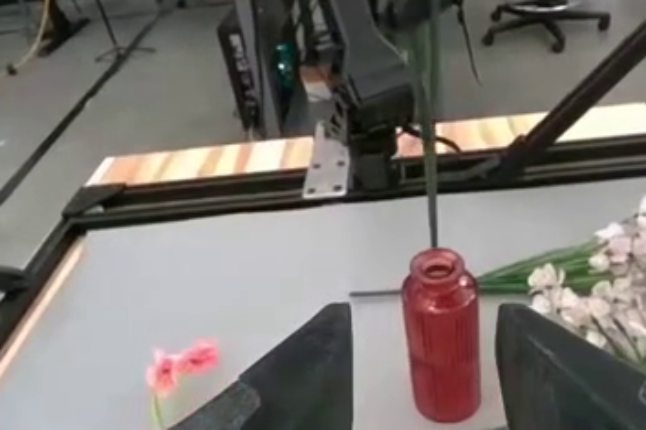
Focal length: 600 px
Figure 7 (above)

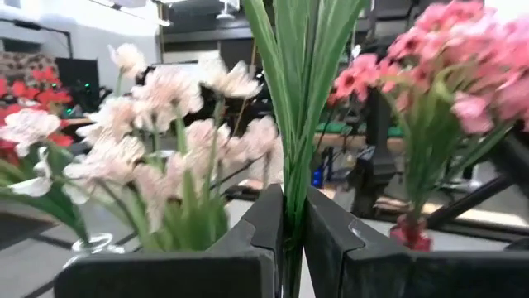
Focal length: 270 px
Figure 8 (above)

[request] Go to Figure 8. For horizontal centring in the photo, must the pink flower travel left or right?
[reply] left
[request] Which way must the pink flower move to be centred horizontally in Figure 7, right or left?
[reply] right
